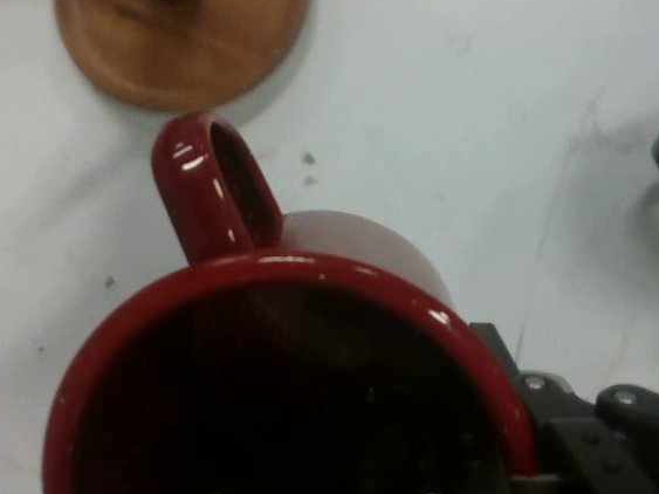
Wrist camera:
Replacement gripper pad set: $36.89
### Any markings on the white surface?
Small dark specks and faint smudges

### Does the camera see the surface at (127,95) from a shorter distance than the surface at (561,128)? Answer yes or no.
no

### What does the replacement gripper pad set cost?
The replacement gripper pad set costs $36.89.

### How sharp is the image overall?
It's fairly soft and a bit blurry.

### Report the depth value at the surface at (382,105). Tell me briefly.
14.2 inches, roughly.

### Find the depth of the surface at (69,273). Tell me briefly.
Approximately 15.7 inches.

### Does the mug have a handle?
Yes, it does.

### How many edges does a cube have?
12 edges

